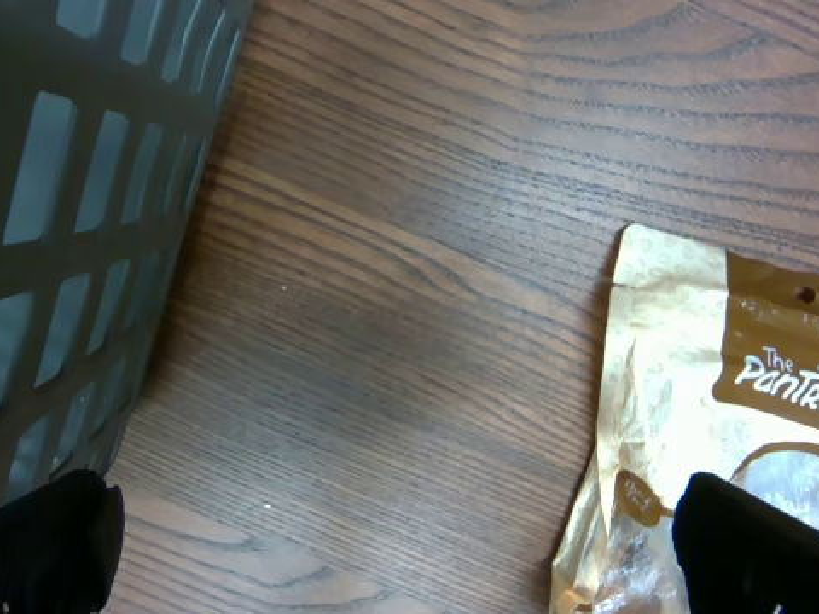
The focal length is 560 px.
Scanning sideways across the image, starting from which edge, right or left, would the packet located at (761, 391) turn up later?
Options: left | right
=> left
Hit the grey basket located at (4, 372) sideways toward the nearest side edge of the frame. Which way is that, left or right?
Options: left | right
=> left
